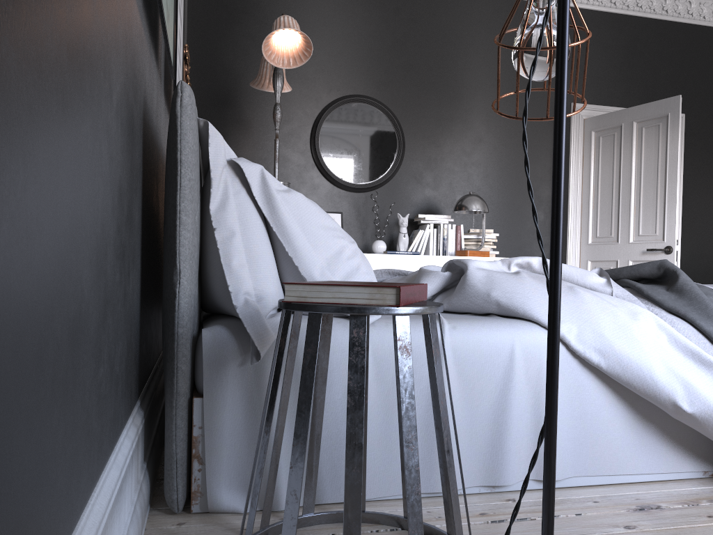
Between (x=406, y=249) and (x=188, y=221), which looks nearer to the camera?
(x=188, y=221)

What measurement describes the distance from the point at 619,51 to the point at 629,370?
556 cm

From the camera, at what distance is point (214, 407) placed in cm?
186

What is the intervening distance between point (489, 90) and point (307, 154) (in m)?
1.99

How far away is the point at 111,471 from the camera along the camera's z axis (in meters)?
1.32

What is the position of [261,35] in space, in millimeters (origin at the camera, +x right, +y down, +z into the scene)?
(-871, -2236, 5660)

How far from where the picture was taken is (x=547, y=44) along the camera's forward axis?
3.59ft

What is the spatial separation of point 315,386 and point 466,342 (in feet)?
1.95

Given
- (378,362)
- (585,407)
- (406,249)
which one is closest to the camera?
(378,362)

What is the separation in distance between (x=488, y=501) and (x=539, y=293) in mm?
746

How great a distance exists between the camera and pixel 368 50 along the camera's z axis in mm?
5902

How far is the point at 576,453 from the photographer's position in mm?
2158

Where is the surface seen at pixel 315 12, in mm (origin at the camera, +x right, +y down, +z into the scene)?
(-387, -2501, 5771)

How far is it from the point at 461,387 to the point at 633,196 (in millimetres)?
4691

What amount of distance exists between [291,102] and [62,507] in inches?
206

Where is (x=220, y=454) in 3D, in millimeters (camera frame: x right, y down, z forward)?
(-411, 527, 1865)

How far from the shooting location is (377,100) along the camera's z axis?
5898 millimetres

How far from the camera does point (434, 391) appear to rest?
163 cm

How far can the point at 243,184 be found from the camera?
2.03 metres

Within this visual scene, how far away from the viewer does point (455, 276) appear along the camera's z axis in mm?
2484

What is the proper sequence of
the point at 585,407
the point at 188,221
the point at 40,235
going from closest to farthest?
the point at 40,235 → the point at 188,221 → the point at 585,407

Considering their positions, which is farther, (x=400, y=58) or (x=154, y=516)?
(x=400, y=58)

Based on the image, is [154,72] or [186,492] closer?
[186,492]
